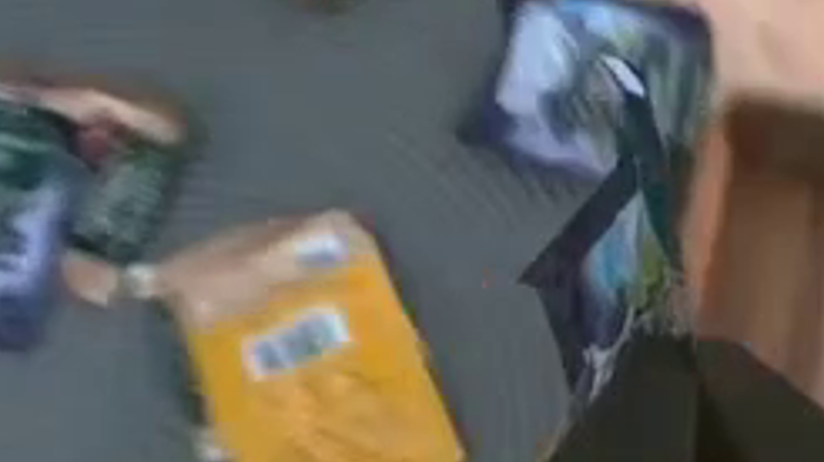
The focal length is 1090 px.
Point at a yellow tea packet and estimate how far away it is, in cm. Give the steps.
Position in the image: (326, 410)
Opposite edges: (207, 421), (415, 327)
Span in pixels = √((415 − 207)² + (421 − 327)²) = 228 px
Real span ≈ 6.8 cm
Depth = focal length × real span ÷ span in pixels = 1090 × 6.8 ÷ 228 = 32.5 cm
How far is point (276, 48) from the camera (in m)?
0.35
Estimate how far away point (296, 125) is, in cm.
35.0
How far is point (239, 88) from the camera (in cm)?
35.3
